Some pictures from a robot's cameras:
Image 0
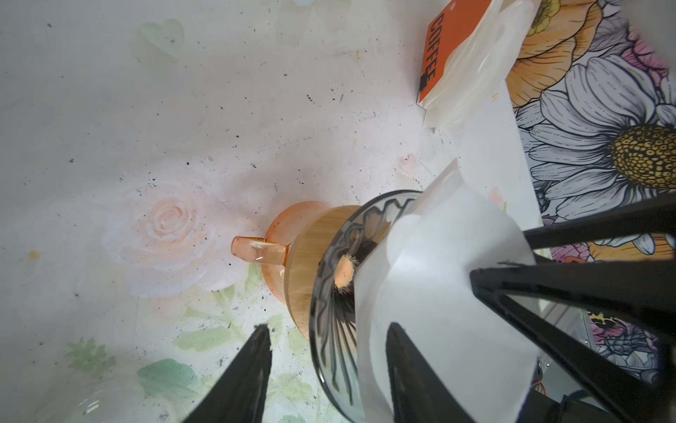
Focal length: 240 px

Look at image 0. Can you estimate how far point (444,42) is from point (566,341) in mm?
The distance is about 327 mm.
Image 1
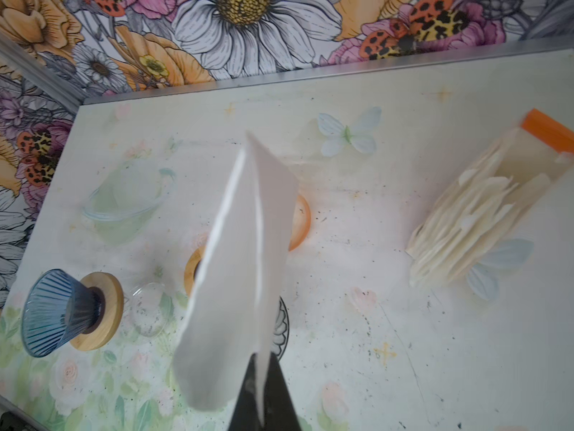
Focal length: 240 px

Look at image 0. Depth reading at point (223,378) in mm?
Roughly 68 mm from the viewpoint.
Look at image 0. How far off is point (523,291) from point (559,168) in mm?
The distance is about 544 mm.
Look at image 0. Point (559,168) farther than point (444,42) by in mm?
Looks like 169 mm.
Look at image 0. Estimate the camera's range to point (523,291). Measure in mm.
Its depth is about 100 mm.
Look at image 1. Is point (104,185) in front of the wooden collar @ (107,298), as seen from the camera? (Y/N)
N
